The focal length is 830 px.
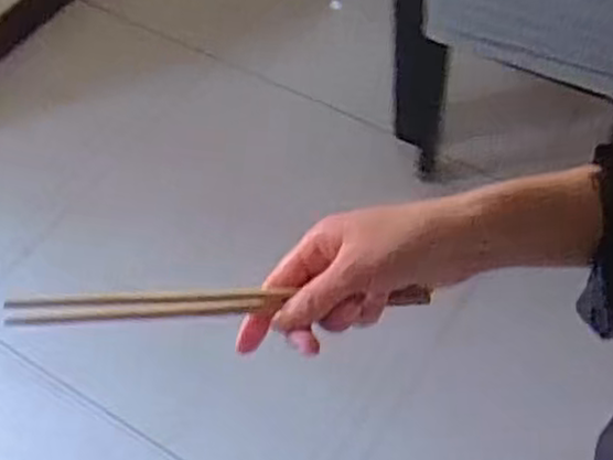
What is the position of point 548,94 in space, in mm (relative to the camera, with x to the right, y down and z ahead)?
(511, -286, 1704)

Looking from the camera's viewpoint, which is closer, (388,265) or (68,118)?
(388,265)

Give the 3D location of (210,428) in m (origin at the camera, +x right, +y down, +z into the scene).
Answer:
(-0.152, 0.314, 1.338)

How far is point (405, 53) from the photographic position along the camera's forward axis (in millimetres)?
1538

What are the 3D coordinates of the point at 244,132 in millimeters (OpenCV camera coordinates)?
(-144, -226, 1925)

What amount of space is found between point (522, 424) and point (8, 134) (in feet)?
4.05

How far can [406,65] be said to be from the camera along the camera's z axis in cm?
156.0

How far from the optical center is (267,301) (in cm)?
47.3

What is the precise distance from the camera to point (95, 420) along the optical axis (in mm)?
1383

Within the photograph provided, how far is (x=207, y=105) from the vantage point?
6.208ft

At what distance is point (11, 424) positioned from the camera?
142.8 cm

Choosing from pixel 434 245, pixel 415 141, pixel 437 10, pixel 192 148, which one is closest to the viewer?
pixel 434 245

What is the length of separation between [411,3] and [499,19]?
251mm

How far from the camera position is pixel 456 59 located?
158.6cm

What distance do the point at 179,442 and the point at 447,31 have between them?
0.79m

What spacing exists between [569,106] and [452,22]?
1.846ft

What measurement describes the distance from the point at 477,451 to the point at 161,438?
0.50 m

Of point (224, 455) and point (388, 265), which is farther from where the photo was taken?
point (224, 455)

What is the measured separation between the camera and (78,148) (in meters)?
1.87

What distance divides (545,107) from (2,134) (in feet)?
3.84

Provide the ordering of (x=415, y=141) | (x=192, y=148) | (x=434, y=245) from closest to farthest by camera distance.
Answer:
(x=434, y=245)
(x=415, y=141)
(x=192, y=148)

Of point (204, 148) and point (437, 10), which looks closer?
point (437, 10)

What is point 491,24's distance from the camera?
124.0 cm
